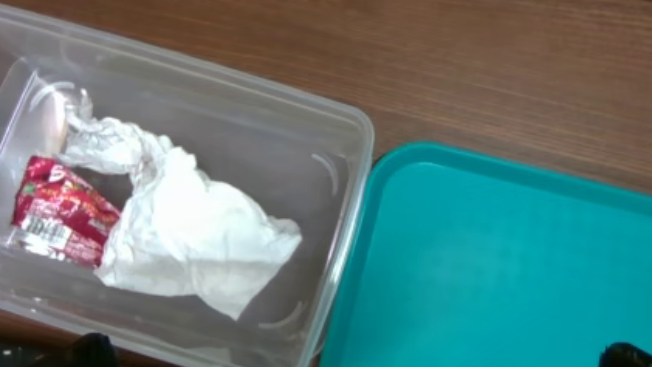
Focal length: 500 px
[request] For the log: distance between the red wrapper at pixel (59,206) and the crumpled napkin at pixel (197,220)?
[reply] Around 10.9 centimeters.
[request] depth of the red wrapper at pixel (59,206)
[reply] The red wrapper at pixel (59,206) sits about 39.6 centimeters away.
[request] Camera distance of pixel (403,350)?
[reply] Maybe 39.8 centimeters.
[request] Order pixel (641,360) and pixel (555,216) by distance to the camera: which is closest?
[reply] I'd say pixel (641,360).
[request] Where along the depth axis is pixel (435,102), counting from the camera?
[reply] About 43.4 centimeters.
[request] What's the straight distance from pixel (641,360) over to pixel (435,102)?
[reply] approx 37.0 centimeters
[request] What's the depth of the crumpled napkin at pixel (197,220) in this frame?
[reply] Looks like 38.1 centimeters.
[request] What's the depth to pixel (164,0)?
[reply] Roughly 46.4 centimeters from the viewpoint.
